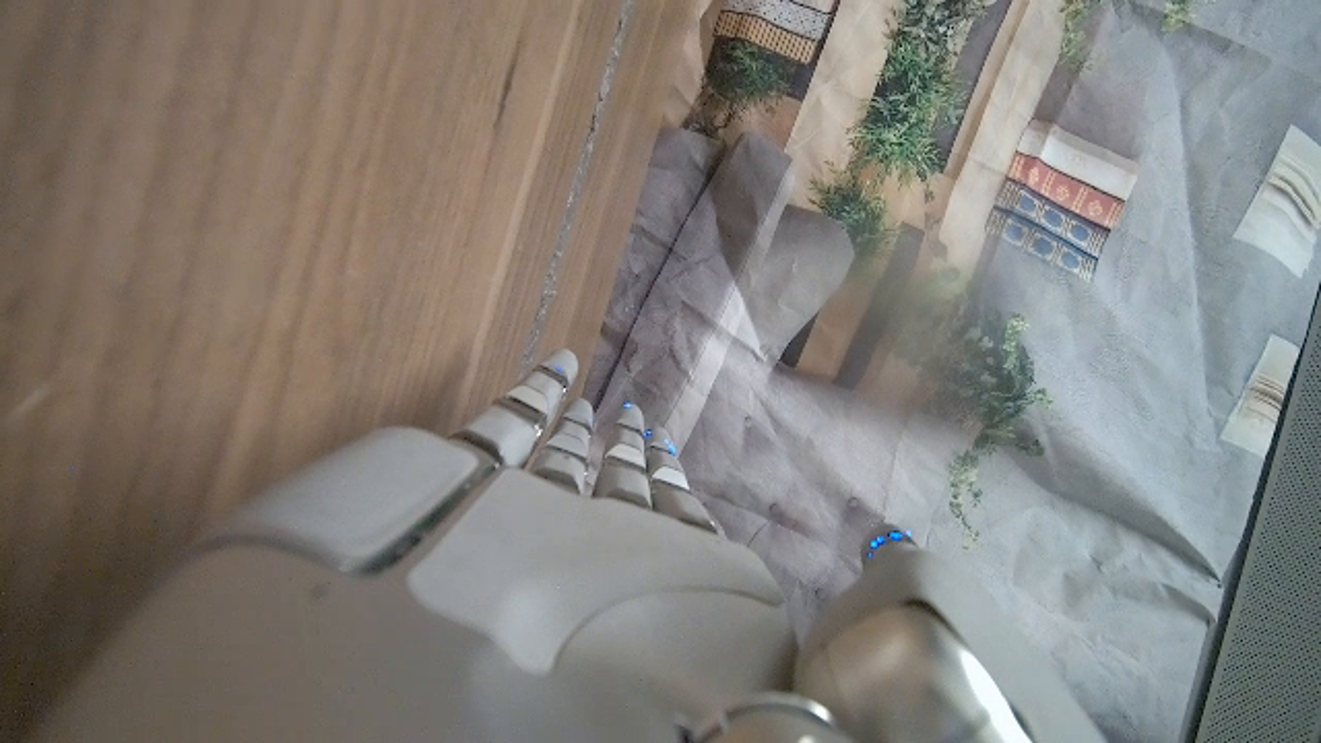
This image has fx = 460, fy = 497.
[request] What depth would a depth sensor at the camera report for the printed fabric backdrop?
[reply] 53.5 cm
